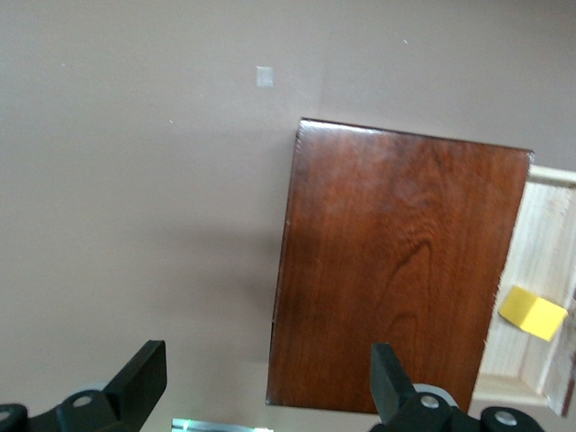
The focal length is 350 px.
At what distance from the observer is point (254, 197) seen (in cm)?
58.9

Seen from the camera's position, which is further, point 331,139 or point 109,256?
point 109,256

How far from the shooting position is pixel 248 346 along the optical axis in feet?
2.096

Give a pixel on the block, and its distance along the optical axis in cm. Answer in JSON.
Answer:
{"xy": [533, 311], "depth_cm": 46.1}

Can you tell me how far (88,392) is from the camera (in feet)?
0.357

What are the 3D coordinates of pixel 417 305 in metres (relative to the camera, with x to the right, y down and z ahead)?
(0.148, 0.100, 0.407)

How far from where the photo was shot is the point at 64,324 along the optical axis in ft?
2.041

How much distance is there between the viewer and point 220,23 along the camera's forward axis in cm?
53.6

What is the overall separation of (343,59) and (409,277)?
35.9 centimetres

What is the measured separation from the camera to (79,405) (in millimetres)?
103

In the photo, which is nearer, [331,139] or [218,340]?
[331,139]

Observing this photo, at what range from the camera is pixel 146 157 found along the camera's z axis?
1.876ft

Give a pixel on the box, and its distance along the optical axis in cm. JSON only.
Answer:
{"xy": [395, 270], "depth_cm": 39.7}

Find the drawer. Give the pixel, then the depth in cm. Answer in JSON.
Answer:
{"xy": [541, 234], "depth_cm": 49.2}

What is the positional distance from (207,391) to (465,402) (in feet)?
1.463

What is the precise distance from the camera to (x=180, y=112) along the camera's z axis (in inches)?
22.06

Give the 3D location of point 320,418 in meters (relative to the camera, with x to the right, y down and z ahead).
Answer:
(0.058, 0.384, 0.669)

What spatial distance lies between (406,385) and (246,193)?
49.6cm

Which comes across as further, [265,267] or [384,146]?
[265,267]

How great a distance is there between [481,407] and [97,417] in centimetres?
76.1
